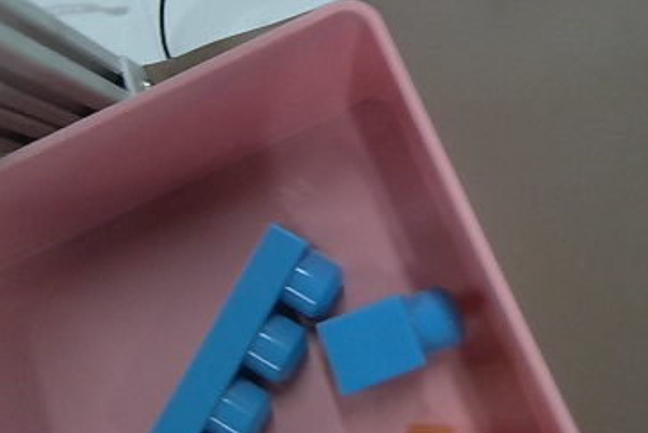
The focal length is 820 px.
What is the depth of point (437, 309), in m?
0.35
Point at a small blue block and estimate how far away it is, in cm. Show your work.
Location: (381, 341)
Opposite edges: (328, 361), (456, 312)
Apparent size = sqrt((456 - 328)**2 + (361 - 312)**2) = 137 px
Physical size ~ 5.7 cm
Depth = focal length * physical size / apparent size = 820 * 5.7 / 137 = 34.1 cm
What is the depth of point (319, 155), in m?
0.39
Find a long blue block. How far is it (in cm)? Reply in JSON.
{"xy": [282, 268], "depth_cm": 35.4}
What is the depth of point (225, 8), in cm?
52.4
